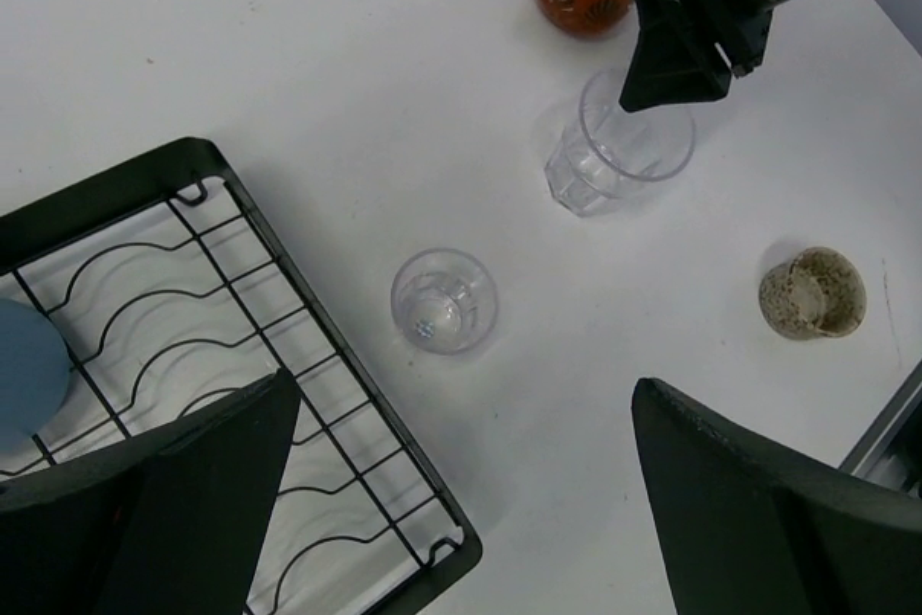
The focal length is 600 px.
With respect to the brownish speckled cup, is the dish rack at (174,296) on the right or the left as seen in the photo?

left

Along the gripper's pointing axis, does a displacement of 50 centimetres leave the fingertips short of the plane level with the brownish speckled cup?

No.

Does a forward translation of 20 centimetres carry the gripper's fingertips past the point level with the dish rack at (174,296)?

Yes.

